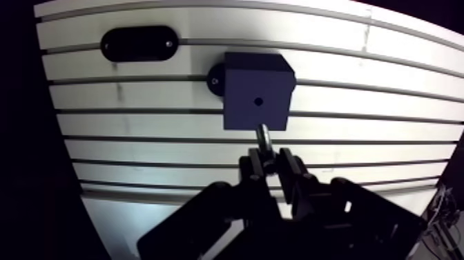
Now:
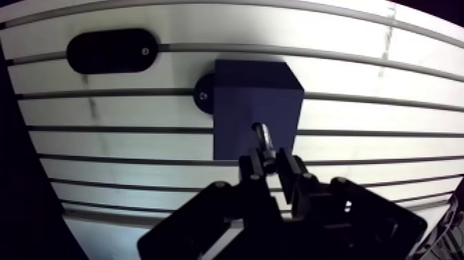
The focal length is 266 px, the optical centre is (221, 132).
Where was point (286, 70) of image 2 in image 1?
[282, 60]
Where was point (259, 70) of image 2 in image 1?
[260, 59]
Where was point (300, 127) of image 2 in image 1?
[291, 109]
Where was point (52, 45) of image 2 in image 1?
[85, 37]
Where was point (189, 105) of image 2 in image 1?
[203, 89]
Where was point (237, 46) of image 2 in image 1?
[242, 41]
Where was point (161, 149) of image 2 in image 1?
[177, 128]
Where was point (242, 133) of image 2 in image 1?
[247, 107]
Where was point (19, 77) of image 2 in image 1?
[53, 65]
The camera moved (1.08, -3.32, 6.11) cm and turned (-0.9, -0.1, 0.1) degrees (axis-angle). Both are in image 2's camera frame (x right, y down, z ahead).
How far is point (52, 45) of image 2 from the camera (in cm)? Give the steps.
Same point in image 1: (85, 37)
Lens distortion: too large to triangulate
Estimated depth ~ 24.6 cm
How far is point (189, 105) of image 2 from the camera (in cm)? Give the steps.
Same point in image 1: (203, 89)
Lens distortion: small
With the camera's turn undone = (203, 89) rotated by (0.9, 0.1, -0.1) degrees = (203, 85)
Disparity in y = 85 - 105 = -20 px
Pixels from centre = 85 - 132 = -47 px
Depth = (focal length * move down - pixels from centre * move ahead) / disparity = (266 * (-3.32) - (-47) * 6.11) / (-20) = (-883.12 - (-287.17)) / (-20) = -595.95 / (-20) = 29.8 cm
